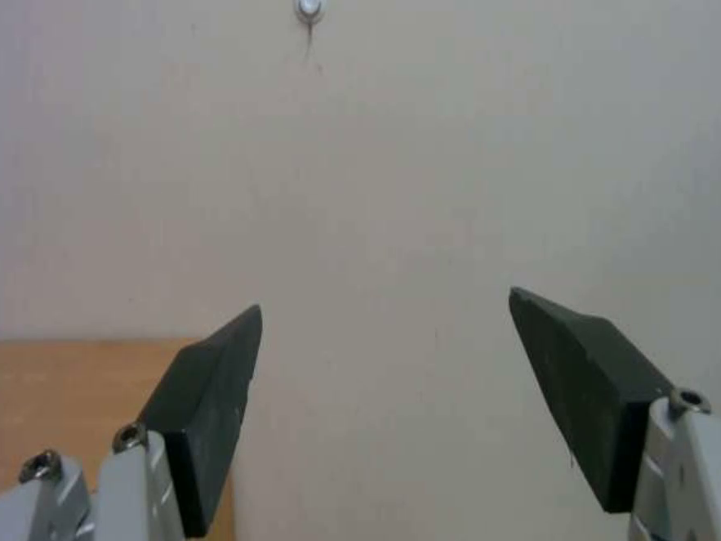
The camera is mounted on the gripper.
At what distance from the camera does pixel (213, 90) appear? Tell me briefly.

Depth: 61.5 cm.

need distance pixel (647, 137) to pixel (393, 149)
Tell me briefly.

Around 40.1 cm, point to point.

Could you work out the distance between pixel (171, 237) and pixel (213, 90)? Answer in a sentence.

I'd say 18.8 cm.

